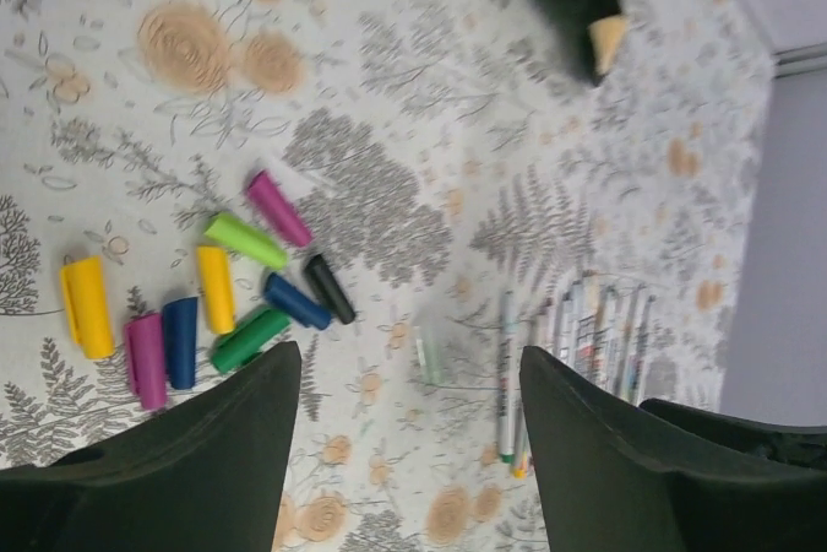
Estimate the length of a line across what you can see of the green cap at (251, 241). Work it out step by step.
True span ≈ 3.9 cm
Edge pixels: (212, 222), (286, 259)
Span in pixels = √((286 − 212)² + (259 − 222)²) = 83 px
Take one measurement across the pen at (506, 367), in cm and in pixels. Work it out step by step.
True span ≈ 13.3 cm
Edge pixels: (506, 291), (506, 461)
Span in pixels = 461 − 291 = 170 px
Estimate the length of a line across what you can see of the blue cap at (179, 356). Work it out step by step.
True span ≈ 4.0 cm
Edge pixels: (179, 299), (179, 389)
Span in pixels = 389 − 299 = 90 px
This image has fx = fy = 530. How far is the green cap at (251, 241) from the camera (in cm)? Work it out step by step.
Distance from the camera = focal length × true span / span in pixels = 530 × 3.9 / 83 = 24.9 cm
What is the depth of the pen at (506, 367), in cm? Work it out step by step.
Distance from the camera = focal length × true span / span in pixels = 530 × 13.3 / 170 = 41.5 cm
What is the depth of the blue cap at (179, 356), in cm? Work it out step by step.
Distance from the camera = focal length × true span / span in pixels = 530 × 4.0 / 90 = 23.6 cm
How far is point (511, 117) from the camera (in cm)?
37.9
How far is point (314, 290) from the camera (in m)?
0.286
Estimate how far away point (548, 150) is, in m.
0.411
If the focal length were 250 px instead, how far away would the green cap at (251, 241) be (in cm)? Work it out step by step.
Distance from the camera = focal length × true span / span in pixels = 250 × 3.9 / 83 = 11.7 cm
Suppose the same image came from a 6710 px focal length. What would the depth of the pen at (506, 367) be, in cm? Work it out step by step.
Distance from the camera = focal length × true span / span in pixels = 6710 × 13.3 / 170 = 525.0 cm
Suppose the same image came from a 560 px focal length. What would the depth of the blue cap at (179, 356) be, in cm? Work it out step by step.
Distance from the camera = focal length × true span / span in pixels = 560 × 4.0 / 90 = 24.9 cm
